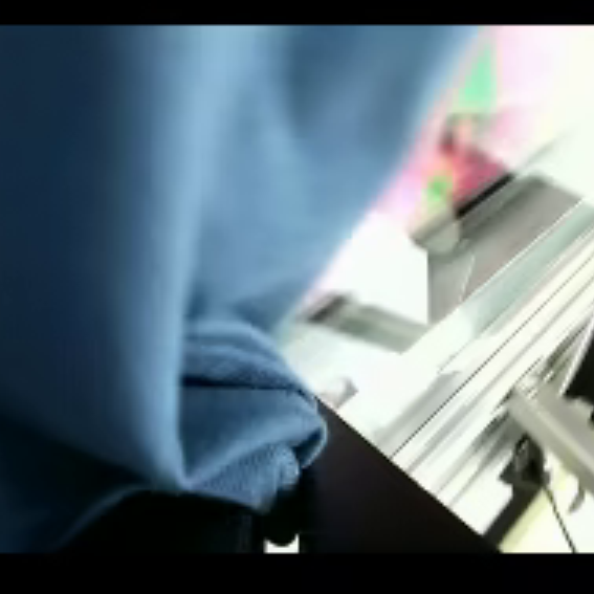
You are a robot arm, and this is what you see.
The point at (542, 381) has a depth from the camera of 18 in.
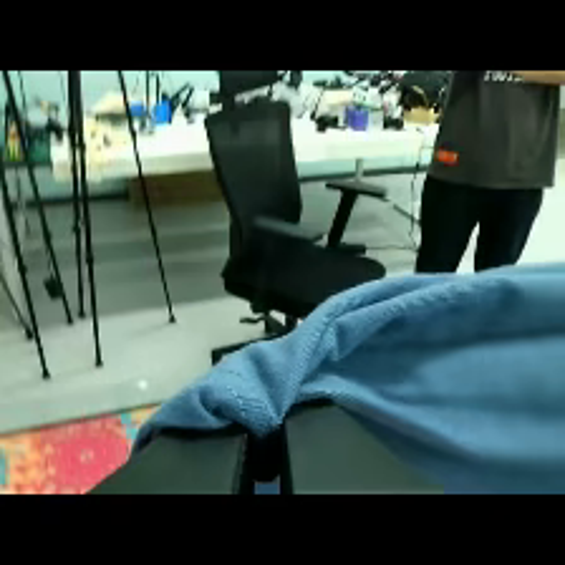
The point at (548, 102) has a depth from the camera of 58 in.
